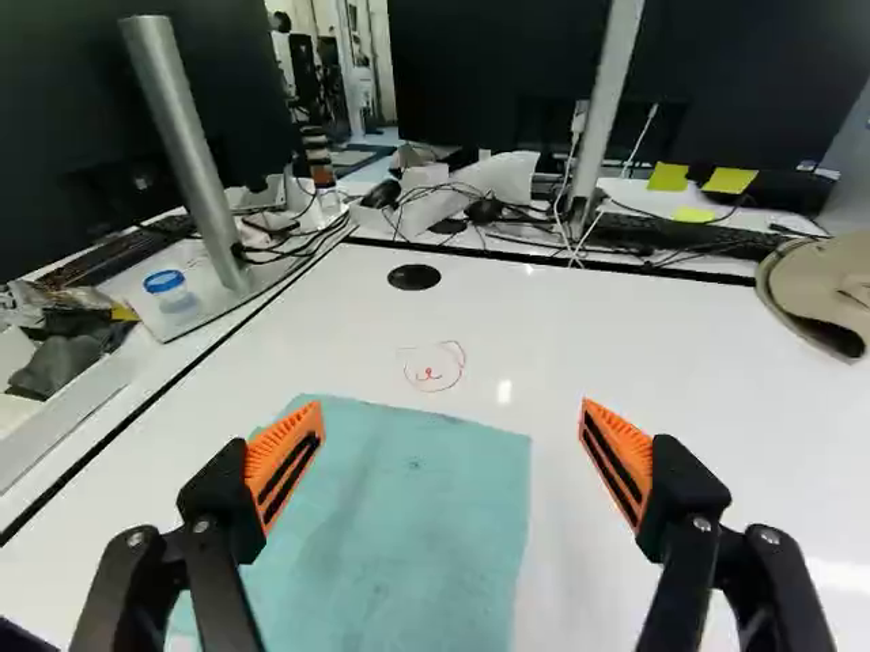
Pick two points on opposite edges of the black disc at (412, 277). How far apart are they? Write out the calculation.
Real span ≈ 8.7 cm
Edges: (388, 277), (441, 277)
Span in the image = 441 - 388 = 53 px
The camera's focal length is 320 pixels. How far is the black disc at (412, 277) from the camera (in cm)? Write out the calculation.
Distance from the camera = focal length * real span / span in the image = 320 * 8.7 / 53 = 52.5 cm
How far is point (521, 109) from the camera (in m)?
0.58
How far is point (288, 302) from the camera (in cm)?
46.7
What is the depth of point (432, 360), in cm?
38.3
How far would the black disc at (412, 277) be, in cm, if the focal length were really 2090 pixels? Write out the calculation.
Distance from the camera = focal length * real span / span in the image = 2090 * 8.7 / 53 = 343.1 cm
